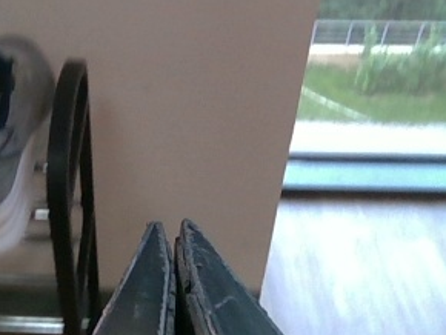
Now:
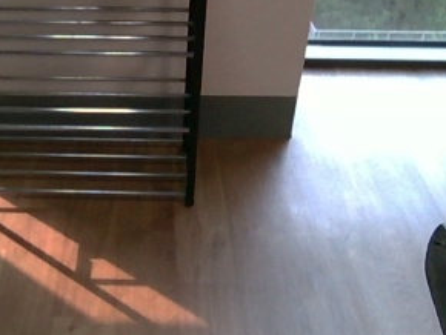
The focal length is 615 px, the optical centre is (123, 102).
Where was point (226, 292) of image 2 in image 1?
hidden
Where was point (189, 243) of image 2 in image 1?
hidden
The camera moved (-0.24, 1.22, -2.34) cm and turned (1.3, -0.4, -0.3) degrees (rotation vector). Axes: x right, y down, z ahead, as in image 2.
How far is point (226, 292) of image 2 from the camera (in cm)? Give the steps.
Match in image 1: hidden, so can't triangulate
Estimated depth: about 102.0 cm
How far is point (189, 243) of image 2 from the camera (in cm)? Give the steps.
Match in image 1: hidden, so can't triangulate
Estimated depth: about 110.6 cm
